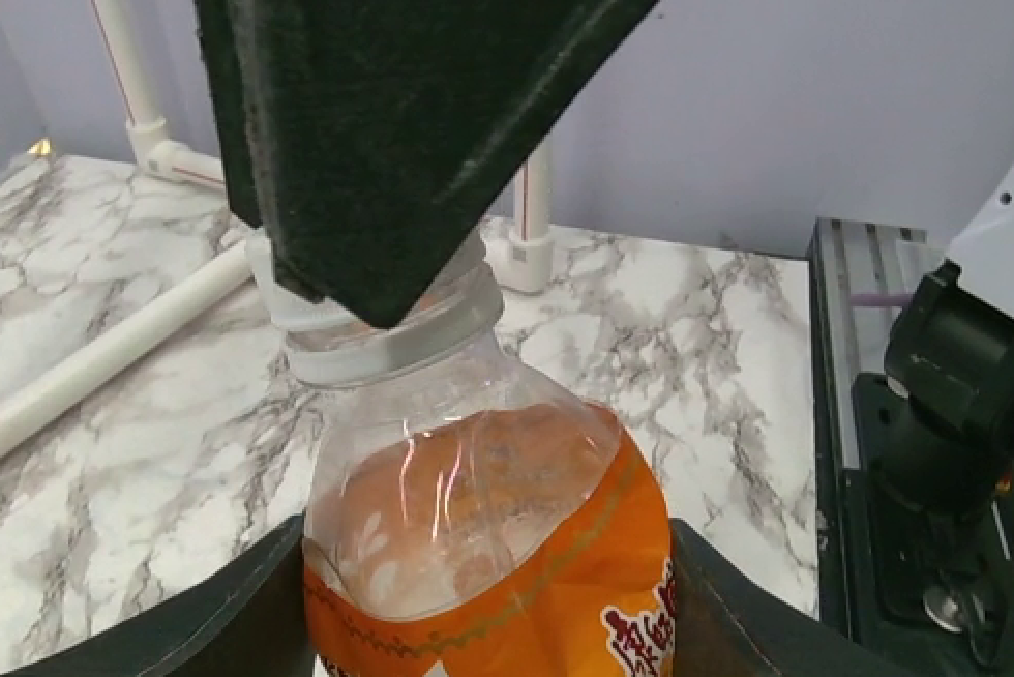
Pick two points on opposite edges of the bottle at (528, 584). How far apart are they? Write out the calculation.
Actual span ≈ 5.5 cm
Endpoints: (309, 616), (670, 565)
Apparent span = √((670 - 309)² + (616 - 565)²) = 365 px
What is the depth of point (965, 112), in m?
0.620
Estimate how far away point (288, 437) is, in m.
0.505
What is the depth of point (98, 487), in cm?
47.0
